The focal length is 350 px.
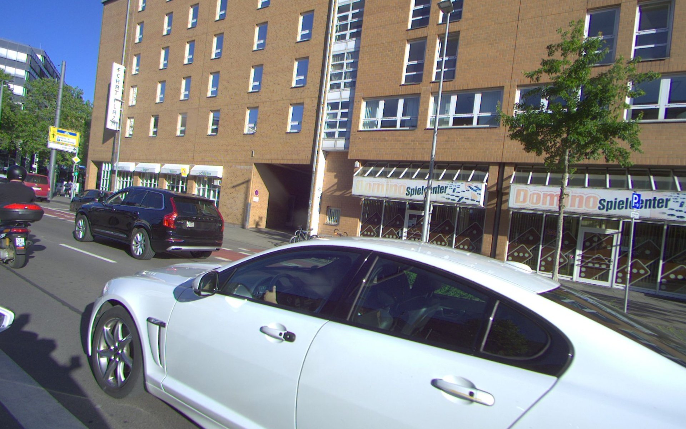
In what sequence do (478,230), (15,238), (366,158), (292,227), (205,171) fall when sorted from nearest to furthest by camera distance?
(15,238), (478,230), (366,158), (205,171), (292,227)

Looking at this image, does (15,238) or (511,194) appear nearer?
(15,238)

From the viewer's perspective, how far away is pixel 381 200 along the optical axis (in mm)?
19478

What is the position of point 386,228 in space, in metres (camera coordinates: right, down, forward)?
(2.30, 0.23, 19.39)

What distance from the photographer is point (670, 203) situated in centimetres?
1224

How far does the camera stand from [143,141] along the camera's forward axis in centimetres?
3057

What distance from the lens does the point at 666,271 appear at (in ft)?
43.6

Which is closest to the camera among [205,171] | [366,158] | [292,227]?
[366,158]

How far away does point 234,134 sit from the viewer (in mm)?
24699

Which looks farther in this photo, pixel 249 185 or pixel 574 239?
pixel 249 185

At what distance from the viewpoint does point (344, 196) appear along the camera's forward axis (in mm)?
20534

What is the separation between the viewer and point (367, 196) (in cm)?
1842

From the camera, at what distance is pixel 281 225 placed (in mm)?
26592

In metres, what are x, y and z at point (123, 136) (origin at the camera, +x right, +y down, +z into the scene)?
(-20.31, -7.75, 32.37)

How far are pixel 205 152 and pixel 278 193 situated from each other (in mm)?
6277

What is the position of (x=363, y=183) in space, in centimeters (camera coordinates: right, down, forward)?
(98, -203, 1862)

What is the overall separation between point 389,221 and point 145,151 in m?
23.3

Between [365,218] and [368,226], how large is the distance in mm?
543

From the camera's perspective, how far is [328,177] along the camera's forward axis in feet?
69.4

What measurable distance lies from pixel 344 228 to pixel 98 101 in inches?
1229

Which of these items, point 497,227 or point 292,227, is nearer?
point 497,227

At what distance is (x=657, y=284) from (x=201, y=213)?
19.0 meters

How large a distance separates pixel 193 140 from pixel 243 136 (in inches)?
214
